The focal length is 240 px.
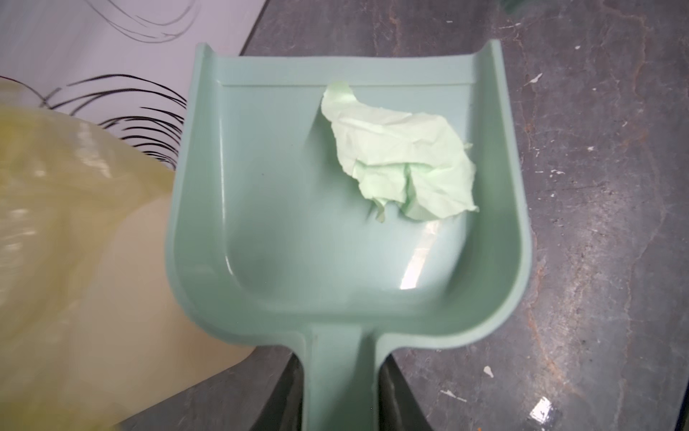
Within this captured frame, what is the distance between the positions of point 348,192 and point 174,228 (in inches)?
2.97

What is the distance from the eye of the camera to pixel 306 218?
0.121m

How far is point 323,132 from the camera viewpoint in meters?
0.123

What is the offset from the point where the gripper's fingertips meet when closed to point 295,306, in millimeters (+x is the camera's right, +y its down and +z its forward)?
(-21, -11, 22)

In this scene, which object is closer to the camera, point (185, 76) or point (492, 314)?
point (492, 314)

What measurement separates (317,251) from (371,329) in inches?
1.77

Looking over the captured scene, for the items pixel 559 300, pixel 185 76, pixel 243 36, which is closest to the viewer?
pixel 559 300

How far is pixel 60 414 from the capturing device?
0.446 feet

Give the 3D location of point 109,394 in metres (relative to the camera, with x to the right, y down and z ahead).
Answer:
(-0.160, 0.112, 0.164)

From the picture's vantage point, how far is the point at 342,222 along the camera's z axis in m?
0.120

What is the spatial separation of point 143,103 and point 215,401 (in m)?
0.479

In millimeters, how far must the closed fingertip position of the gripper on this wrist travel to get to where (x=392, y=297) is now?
36

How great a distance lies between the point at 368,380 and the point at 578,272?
0.945ft

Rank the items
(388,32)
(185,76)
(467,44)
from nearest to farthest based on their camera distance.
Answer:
(467,44)
(388,32)
(185,76)

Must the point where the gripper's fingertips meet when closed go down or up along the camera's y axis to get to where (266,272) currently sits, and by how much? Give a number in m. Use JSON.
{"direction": "up", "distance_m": 0.026}

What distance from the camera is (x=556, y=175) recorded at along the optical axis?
0.272m

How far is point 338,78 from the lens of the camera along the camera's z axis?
4.84 inches

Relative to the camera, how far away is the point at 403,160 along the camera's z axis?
0.372 feet

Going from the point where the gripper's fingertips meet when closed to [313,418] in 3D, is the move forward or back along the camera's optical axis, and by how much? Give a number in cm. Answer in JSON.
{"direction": "back", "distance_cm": 1.8}

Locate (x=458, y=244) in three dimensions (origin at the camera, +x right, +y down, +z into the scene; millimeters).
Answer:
(56, 12, 115)

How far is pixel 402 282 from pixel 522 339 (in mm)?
226

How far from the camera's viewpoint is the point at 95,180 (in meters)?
0.150

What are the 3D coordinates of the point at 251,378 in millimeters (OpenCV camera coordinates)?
(-128, 210, 338)

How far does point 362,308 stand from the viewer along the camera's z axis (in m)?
0.115

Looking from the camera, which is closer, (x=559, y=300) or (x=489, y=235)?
(x=489, y=235)

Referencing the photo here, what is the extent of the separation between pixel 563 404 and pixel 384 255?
10.53 inches

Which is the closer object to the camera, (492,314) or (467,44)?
(492,314)
